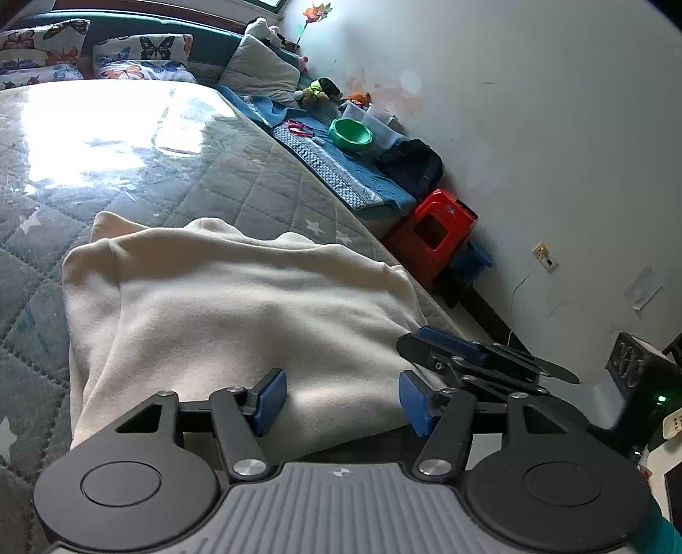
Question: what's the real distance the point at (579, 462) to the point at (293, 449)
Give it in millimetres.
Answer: Approximately 123 mm.

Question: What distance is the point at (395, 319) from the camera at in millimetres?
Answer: Approximately 258 mm.

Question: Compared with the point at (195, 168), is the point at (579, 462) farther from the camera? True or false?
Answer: False.

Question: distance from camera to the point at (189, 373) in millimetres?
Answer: Approximately 133 mm.

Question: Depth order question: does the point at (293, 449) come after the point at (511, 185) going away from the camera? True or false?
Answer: False.

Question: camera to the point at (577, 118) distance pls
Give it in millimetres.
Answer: Approximately 1262 mm.

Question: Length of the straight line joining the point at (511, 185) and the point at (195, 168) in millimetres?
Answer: Approximately 1896 mm.

